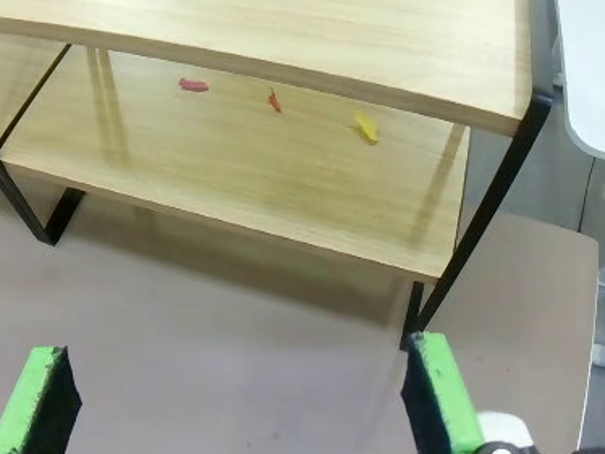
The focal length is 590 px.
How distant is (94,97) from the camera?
51.5 centimetres

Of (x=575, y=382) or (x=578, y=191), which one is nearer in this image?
(x=575, y=382)

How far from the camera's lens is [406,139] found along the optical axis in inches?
19.76

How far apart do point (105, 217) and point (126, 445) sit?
25.8cm

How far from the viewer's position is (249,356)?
56.7cm

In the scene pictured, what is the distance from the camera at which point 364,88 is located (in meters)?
0.298

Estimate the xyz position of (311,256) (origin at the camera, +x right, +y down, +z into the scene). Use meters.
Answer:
(0.010, 0.031, 0.624)

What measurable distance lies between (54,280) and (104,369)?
0.120 m

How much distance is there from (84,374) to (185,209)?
22.1 centimetres

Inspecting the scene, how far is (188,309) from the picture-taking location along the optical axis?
58.6 cm

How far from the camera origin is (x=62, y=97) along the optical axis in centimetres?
51.4

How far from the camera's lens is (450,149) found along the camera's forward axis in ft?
1.637

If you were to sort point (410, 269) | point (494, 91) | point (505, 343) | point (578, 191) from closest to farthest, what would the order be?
point (494, 91) → point (410, 269) → point (505, 343) → point (578, 191)

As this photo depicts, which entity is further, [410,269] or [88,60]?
[88,60]

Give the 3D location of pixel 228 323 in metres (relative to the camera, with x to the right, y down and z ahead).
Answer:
(-0.073, 0.098, 0.581)

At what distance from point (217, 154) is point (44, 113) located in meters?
0.176

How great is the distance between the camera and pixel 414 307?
23.60 inches

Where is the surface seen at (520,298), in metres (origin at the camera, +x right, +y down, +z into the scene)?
(0.239, 0.079, 0.611)

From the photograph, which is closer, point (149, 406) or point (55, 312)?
point (149, 406)

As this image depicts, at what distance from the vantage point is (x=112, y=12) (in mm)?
313

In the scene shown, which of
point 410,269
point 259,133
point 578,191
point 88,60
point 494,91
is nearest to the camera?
point 494,91

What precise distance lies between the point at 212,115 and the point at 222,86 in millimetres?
37

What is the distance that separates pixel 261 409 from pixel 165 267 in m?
0.183
